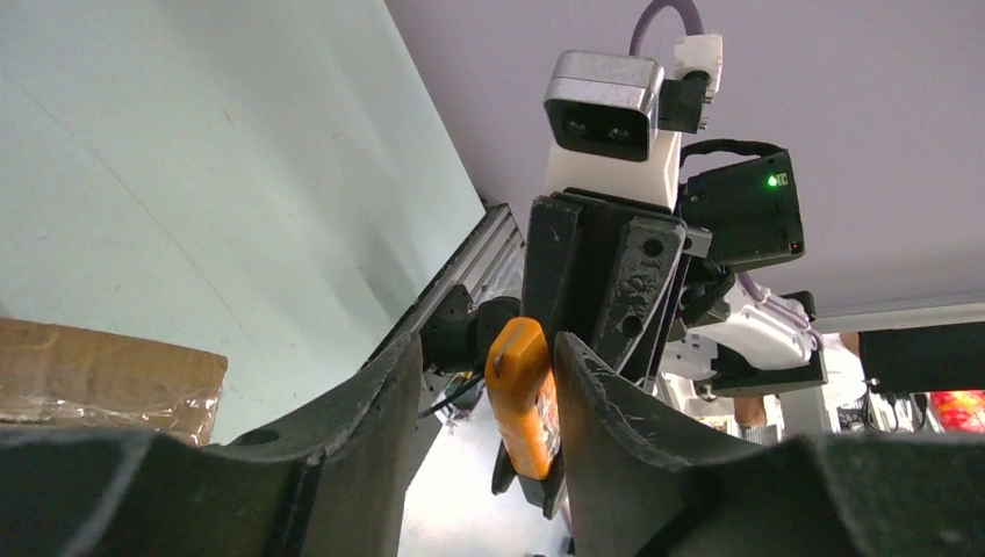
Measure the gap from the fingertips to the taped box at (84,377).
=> That's about 16 cm.
